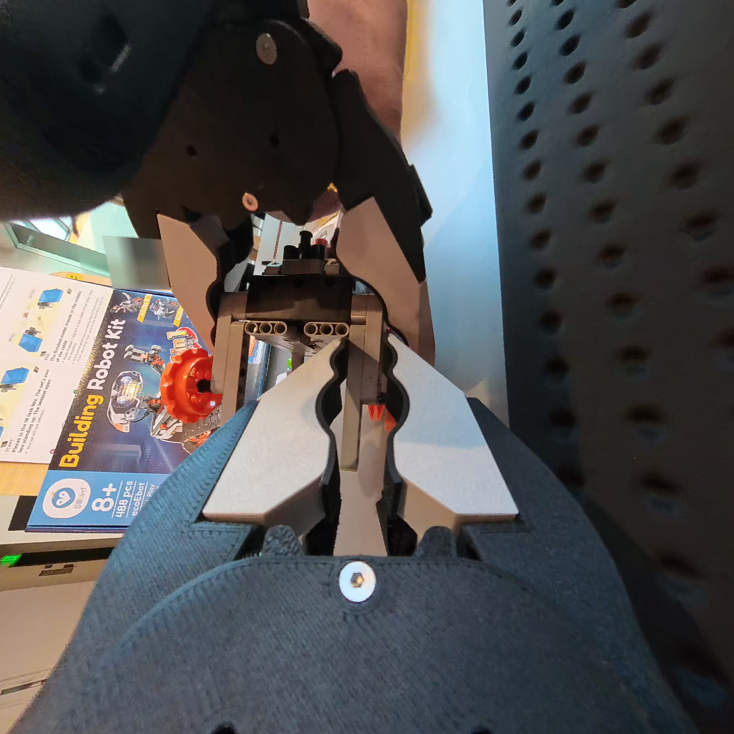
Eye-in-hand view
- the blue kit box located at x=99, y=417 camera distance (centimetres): 39.0
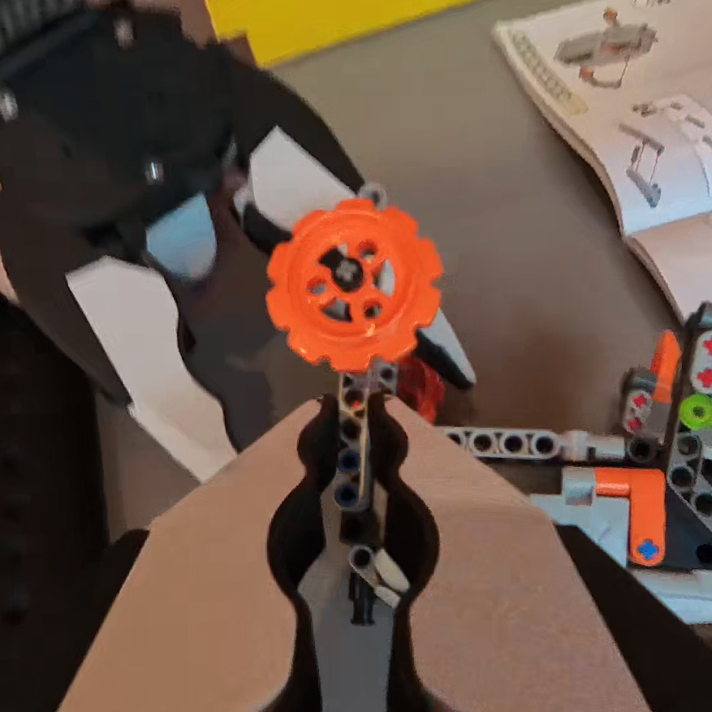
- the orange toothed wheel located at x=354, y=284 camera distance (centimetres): 14.4
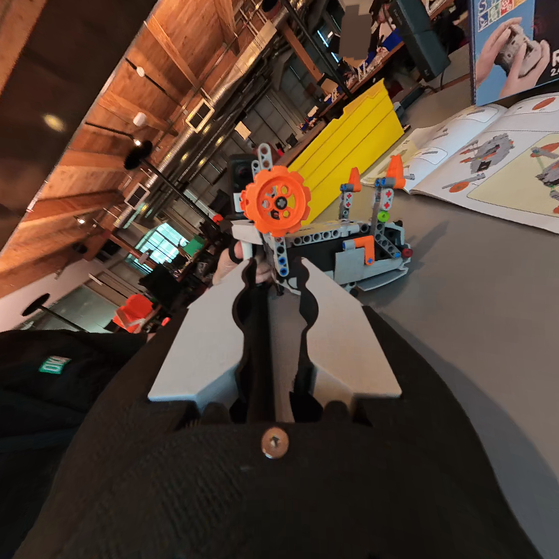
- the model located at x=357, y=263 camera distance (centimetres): 18.3
